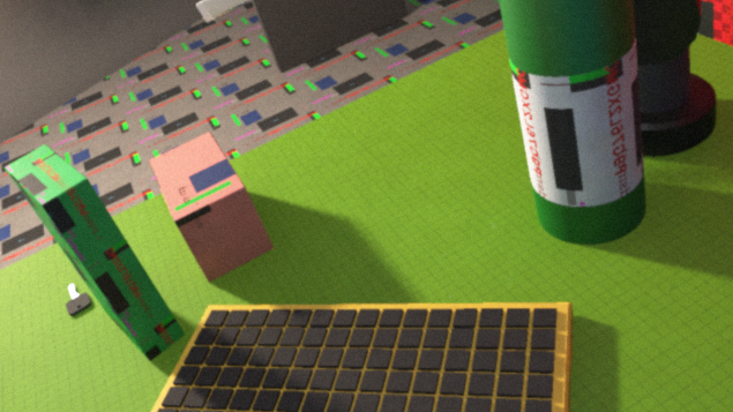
The key at (x=77, y=301) — depth? (Unit: cm) Leave out the unit. 68.8
Depth estimate for pixel (x=40, y=182), please. (Unit: cm) Leave out the unit. 52.8
How far is the keyboard at (x=373, y=386) from where the picture was taken? (Unit: cm) Leave out the unit. 49.6
Please give distance of the box at (x=210, y=207) from the key at (x=77, y=301). (Unit: cm) Leave out the unit. 17.5
Pixel (x=619, y=121) to the keyboard at (x=373, y=386), how far? (Unit: cm) Leave out the unit. 25.2
Order the box at (x=210, y=207) and pixel (x=151, y=232) by distance to the camera: which is closest? box at (x=210, y=207)
